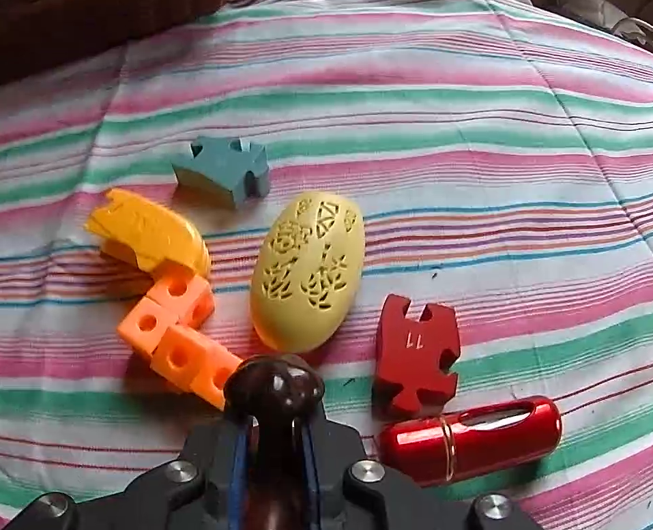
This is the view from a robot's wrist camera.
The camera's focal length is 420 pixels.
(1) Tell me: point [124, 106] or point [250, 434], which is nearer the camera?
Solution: Point [250, 434].
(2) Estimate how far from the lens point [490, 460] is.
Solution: 12.6 centimeters.
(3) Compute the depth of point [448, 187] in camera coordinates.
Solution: 21.4 centimeters.
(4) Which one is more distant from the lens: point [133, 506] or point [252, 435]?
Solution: Point [252, 435].
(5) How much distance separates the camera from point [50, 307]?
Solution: 17.4 centimeters.
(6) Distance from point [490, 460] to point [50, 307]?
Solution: 20.5 centimeters.
